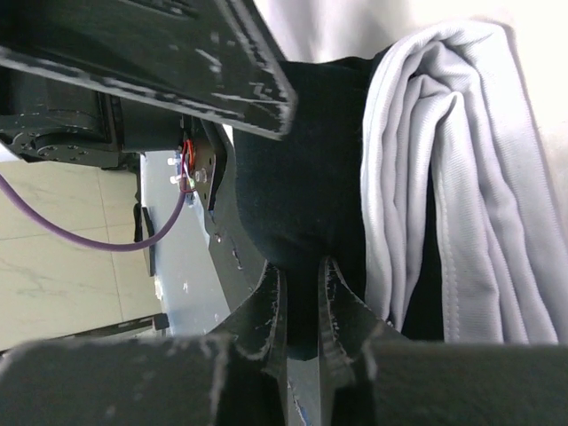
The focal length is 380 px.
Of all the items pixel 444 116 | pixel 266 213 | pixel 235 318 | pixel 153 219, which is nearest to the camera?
pixel 235 318

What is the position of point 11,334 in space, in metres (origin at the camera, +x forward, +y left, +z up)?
(2.218, 1.513, -0.674)

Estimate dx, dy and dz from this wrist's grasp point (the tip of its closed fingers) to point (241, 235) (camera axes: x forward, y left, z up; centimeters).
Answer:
(14.1, 4.0, 0.2)

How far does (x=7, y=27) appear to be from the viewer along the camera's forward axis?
0.092 m

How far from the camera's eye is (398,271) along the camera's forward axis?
117 mm

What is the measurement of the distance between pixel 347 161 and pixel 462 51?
47mm

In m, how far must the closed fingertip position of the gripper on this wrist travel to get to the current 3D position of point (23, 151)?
0.282

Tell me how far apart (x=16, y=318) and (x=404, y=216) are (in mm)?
2720

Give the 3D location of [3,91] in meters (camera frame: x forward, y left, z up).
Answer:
(0.305, 0.213, 0.092)

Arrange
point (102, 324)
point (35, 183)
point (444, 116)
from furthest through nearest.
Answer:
1. point (35, 183)
2. point (102, 324)
3. point (444, 116)

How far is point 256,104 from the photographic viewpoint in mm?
108

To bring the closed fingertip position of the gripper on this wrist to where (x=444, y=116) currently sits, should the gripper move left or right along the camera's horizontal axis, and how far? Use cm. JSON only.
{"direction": "right", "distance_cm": 3.8}

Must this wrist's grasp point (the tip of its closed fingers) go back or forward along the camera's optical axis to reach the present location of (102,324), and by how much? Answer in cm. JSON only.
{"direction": "forward", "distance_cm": 220.6}

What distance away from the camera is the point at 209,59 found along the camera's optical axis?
0.104m

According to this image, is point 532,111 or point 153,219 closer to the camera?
point 532,111

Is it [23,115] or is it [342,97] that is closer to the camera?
[342,97]

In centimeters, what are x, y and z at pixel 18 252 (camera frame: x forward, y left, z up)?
(246.8, 163.8, -24.4)

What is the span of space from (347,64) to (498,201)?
7.8 centimetres

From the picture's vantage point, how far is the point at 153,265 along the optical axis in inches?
30.59

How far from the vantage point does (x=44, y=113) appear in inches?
12.20

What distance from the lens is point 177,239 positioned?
0.524 metres

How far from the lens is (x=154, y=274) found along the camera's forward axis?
797 millimetres

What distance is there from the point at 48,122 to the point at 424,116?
305 millimetres

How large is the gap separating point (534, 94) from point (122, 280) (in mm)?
2719

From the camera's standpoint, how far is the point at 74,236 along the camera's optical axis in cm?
32.9

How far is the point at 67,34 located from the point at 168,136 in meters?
0.273

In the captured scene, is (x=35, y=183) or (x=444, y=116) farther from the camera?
(x=35, y=183)
